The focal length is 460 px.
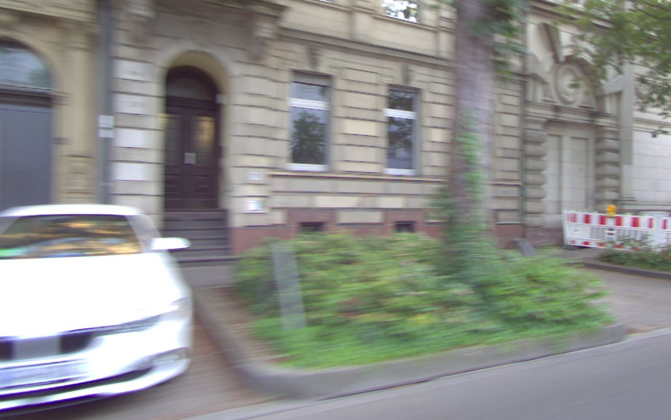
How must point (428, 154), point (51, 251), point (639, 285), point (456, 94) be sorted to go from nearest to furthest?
point (51, 251) → point (456, 94) → point (639, 285) → point (428, 154)

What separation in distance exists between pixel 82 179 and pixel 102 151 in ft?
2.05

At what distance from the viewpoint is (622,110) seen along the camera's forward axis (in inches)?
591

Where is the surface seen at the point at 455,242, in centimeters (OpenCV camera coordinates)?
(132, 34, 503)

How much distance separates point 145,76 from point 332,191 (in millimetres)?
4457

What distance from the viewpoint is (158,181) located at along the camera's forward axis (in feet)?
34.3

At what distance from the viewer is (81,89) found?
832cm

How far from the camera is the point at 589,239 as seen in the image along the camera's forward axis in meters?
12.8

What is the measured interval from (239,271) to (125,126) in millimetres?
3838

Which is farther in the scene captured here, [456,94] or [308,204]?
[308,204]

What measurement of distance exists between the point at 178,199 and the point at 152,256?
6.27 meters

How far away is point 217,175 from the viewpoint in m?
10.8

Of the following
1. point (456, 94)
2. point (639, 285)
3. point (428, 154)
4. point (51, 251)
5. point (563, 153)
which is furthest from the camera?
point (563, 153)

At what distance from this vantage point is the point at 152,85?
28.7 ft

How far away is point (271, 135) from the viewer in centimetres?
1001

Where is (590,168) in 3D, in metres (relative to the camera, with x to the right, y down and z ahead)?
(8.48, -1.31, 15.08)

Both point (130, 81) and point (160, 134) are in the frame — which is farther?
point (160, 134)

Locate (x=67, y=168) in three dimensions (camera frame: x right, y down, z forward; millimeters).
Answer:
(-4669, -700, 8227)

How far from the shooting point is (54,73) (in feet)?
27.3

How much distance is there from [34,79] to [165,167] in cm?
286

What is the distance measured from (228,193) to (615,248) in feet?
28.9

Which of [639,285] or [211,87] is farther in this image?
[211,87]

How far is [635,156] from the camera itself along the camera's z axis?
15.8 metres
